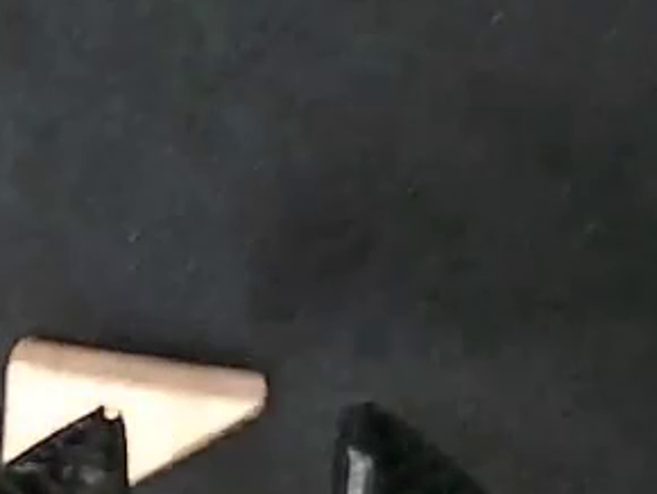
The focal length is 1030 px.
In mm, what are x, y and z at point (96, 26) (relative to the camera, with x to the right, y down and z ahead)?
(-29, -27, 127)

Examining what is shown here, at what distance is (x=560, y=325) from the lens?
14.9 centimetres

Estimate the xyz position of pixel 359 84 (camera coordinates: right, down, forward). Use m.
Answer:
(0.004, -0.020, 0.133)

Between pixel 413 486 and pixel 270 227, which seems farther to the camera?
pixel 270 227

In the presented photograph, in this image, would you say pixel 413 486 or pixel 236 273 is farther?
pixel 236 273

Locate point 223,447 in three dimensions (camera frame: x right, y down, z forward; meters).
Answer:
(-0.016, 0.030, 0.153)

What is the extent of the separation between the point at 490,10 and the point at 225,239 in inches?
1.73

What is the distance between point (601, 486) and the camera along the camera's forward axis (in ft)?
0.526

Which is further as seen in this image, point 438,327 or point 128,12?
point 438,327

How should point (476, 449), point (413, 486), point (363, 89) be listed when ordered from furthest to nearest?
point (476, 449)
point (363, 89)
point (413, 486)

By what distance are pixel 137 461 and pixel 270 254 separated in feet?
0.119

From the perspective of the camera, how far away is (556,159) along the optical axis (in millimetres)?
139

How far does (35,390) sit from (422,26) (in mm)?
71

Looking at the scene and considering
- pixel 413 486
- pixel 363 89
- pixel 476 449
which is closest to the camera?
pixel 413 486

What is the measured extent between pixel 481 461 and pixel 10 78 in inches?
3.45

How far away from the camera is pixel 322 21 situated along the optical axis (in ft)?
0.424

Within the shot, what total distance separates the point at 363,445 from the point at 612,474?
0.057 metres

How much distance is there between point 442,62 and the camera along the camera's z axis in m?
0.132

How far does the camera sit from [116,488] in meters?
0.119

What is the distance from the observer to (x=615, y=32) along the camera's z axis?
0.133m

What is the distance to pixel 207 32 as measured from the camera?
0.129m

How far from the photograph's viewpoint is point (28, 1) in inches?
4.94

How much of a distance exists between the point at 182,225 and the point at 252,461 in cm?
4.0
